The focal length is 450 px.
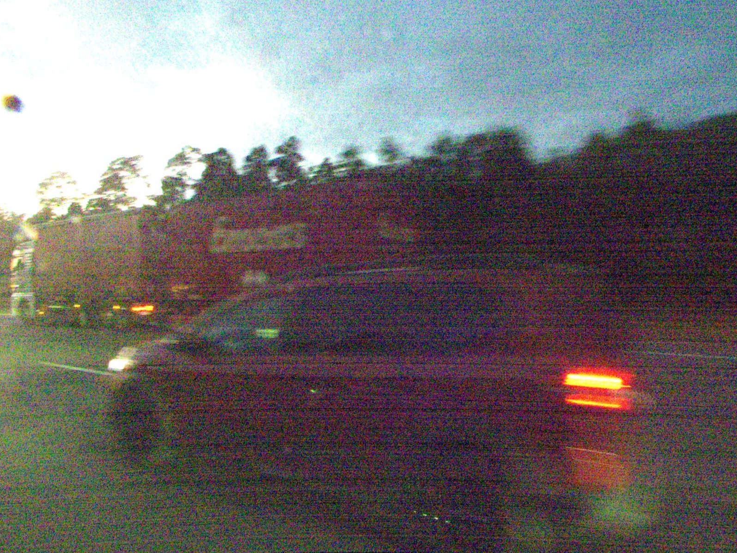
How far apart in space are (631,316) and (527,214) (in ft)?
109

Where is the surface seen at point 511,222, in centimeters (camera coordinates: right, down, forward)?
(1101, -402, 3540)

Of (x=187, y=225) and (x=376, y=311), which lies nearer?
(x=376, y=311)

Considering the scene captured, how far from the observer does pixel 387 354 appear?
9.24 feet

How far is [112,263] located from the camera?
1562 cm

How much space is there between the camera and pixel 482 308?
8.08ft

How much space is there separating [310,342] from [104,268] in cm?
1567

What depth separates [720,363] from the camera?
8997 mm

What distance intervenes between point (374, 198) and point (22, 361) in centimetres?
795

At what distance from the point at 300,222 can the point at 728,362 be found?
9.59 m

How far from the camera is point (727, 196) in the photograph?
3398 centimetres

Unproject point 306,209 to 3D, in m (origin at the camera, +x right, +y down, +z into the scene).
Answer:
(-1.57, -1.59, 11.30)

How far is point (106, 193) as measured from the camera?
2673 inches

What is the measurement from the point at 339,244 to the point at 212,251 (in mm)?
4460

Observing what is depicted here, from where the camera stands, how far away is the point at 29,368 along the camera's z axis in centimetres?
827

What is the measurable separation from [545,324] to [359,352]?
1481mm

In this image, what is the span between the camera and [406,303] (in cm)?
270

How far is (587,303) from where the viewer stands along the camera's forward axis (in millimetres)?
2254

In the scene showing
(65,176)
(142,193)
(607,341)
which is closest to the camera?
(607,341)

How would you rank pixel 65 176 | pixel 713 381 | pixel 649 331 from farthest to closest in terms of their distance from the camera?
pixel 65 176 > pixel 713 381 > pixel 649 331

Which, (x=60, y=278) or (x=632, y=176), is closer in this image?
(x=60, y=278)

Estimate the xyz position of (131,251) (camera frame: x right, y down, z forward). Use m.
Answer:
(-7.98, -0.80, 15.02)

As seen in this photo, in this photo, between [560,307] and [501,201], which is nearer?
[560,307]
